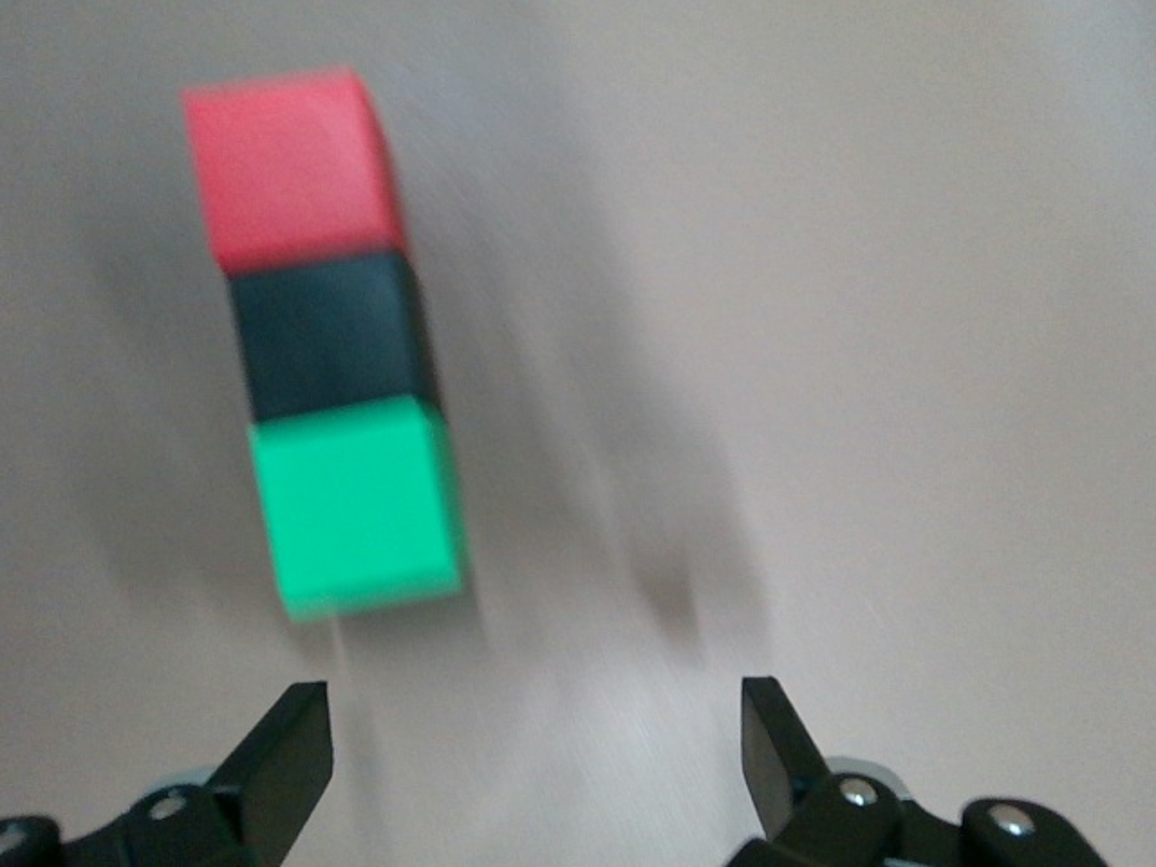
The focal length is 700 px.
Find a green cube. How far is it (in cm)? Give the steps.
Pixel: (354, 479)
Edge pixels: (343, 407), (377, 605)
Apparent size = √((377 - 343)² + (605 - 407)²) = 201 px
True size ≈ 3.9 cm
Depth = focal length × true size / apparent size = 700 × 3.9 / 201 = 13.6 cm
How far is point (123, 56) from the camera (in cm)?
17.4
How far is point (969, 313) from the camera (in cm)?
18.9
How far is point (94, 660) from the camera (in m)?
0.170
